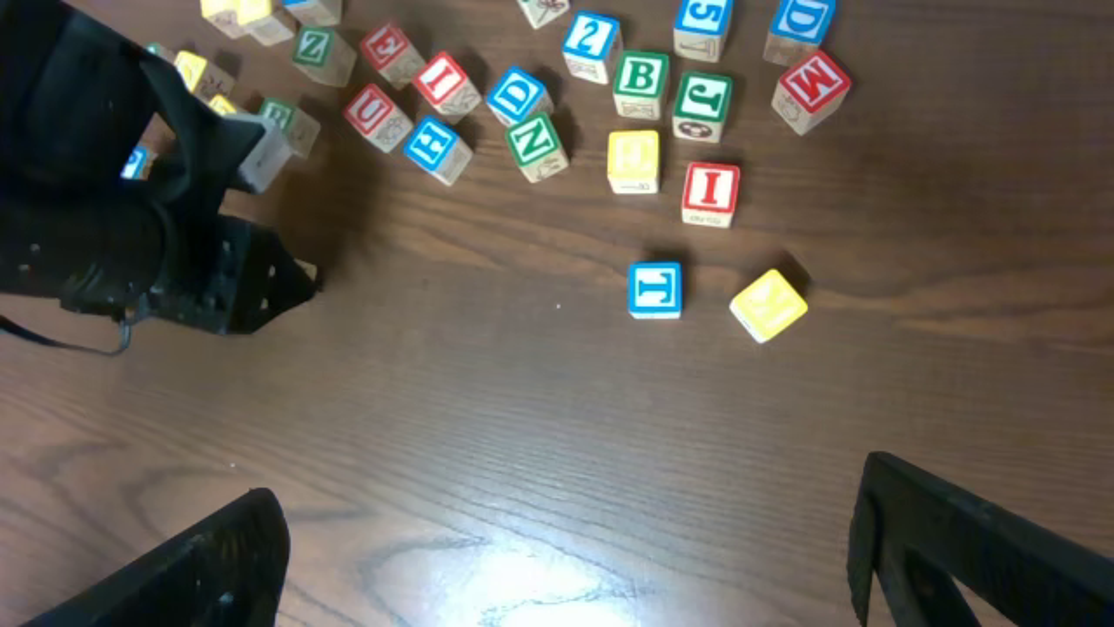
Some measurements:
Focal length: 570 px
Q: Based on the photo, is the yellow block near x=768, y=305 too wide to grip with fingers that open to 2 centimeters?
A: yes
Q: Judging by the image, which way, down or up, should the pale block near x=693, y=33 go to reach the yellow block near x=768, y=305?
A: down
